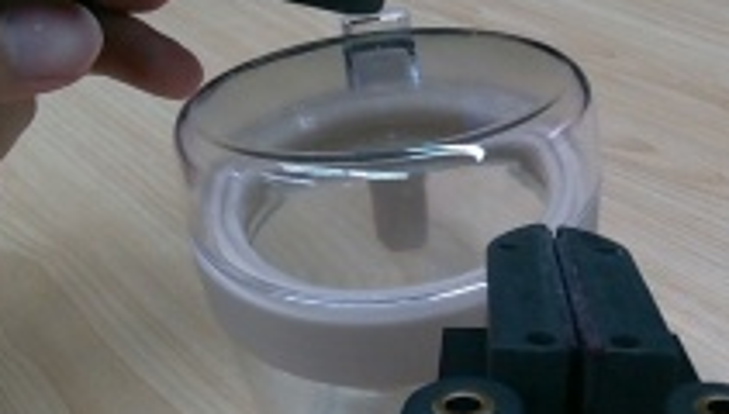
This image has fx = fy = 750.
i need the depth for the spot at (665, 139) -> About 12.2 inches.
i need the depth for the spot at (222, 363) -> About 9.6 inches.
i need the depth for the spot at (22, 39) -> About 5.8 inches.
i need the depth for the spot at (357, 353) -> About 4.9 inches.
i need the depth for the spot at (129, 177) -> About 13.6 inches.
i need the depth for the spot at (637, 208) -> About 10.9 inches.
